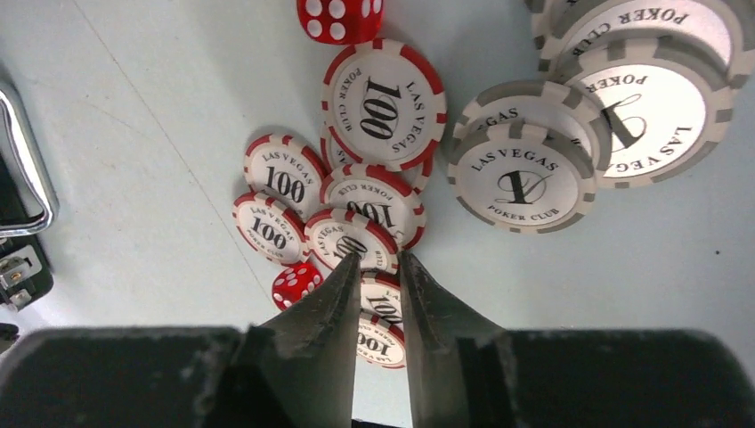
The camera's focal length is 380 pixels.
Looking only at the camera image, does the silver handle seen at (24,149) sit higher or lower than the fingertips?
higher
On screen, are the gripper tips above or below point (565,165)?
below
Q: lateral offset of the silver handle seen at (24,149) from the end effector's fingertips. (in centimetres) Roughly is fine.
20 centimetres to the left
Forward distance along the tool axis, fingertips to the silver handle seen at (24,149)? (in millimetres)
80 millimetres
